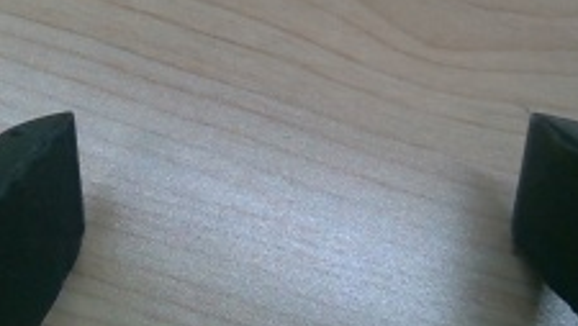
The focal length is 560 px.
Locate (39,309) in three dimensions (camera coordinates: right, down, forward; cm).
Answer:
(-3.4, 2.0, 7.5)

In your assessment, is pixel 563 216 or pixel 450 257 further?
pixel 450 257

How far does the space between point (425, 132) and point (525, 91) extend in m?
0.025

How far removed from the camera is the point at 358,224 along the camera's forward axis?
10.7 centimetres

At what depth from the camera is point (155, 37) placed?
0.396ft

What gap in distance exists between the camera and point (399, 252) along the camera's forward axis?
0.346ft

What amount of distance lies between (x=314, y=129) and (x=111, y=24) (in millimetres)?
52

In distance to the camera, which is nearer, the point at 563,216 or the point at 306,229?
the point at 563,216

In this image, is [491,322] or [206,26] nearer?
[491,322]

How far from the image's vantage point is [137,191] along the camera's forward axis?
107mm

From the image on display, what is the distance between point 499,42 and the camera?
0.411ft

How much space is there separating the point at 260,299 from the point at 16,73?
0.070 metres

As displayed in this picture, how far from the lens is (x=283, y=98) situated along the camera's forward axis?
0.116 metres

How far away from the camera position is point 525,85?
0.121 m

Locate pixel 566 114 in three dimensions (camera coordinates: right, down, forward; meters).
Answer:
(0.057, -0.010, 0.119)

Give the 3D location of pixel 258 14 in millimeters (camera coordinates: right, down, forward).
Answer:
(-7, -34, 125)

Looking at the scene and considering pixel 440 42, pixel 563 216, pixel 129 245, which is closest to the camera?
pixel 563 216

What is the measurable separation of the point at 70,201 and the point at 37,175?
0.46 inches

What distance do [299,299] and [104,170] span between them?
0.146ft

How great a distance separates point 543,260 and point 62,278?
7.7 centimetres

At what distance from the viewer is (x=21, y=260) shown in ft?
0.228

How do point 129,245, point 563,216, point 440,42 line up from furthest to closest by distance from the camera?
1. point 440,42
2. point 129,245
3. point 563,216

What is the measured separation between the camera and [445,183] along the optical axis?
0.111m
